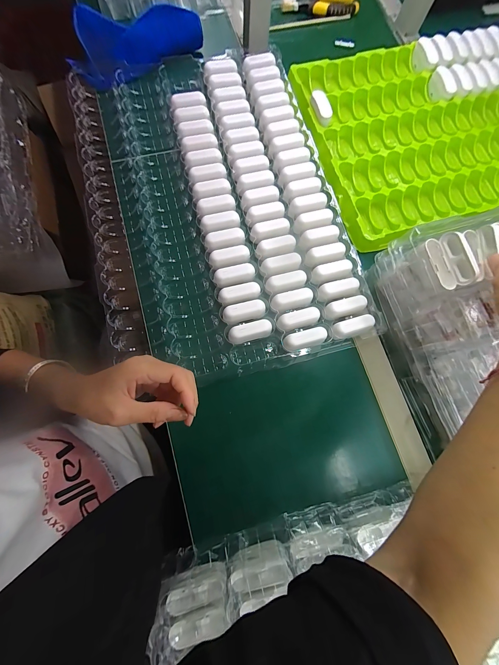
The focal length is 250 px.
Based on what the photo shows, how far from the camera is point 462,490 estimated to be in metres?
0.177

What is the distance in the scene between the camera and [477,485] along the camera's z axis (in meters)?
0.174

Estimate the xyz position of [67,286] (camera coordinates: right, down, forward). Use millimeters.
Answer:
(-674, -171, 917)

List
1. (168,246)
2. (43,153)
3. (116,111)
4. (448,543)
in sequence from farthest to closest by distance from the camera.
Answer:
(43,153), (116,111), (168,246), (448,543)

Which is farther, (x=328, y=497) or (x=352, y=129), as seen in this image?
(x=352, y=129)

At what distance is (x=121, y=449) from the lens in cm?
37.7

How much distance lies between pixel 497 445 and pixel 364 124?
0.537m

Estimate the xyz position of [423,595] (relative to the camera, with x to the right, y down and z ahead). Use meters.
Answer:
(0.110, 0.168, 0.158)

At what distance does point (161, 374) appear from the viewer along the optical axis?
9.62 inches

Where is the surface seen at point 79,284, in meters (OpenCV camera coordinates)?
(-0.653, -0.185, 0.951)

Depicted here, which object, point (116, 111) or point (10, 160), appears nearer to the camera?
point (116, 111)

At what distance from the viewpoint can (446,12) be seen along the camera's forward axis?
52.7cm

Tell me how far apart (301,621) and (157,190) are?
1.745 feet

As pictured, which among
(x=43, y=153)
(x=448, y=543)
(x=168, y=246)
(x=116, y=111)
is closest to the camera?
(x=448, y=543)

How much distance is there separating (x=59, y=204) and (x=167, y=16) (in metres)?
0.763

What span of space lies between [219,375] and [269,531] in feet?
0.668

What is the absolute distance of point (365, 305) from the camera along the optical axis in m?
0.371

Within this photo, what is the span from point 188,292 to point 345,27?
0.805m

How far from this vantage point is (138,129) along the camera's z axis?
0.445m

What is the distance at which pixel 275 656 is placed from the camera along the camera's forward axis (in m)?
0.143

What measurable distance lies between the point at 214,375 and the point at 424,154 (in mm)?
544

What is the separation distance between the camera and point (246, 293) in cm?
36.8

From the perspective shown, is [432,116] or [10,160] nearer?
[432,116]
